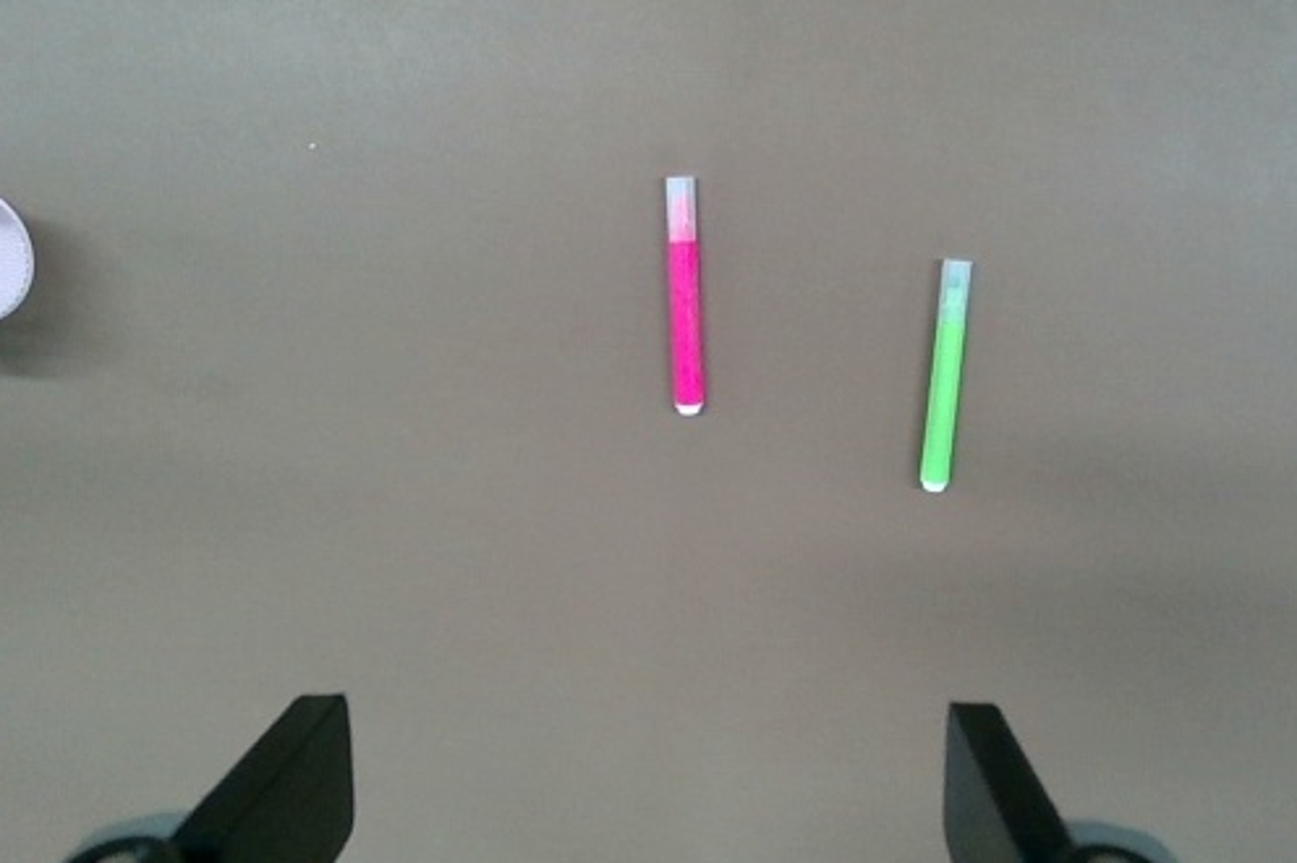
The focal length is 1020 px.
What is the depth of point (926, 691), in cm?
60.5
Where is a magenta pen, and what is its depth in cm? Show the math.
Position in the image: (686, 317)
Edges: (678, 176), (690, 413)
Size in pixels = sqrt((690 - 678)^2 + (413 - 176)^2) = 237 px
Real size: about 13.1 cm
Distance from the camera = focal length * real size / size in pixels = 1020 * 13.1 / 237 = 56.4 cm
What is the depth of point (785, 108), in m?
0.55
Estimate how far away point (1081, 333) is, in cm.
56.5
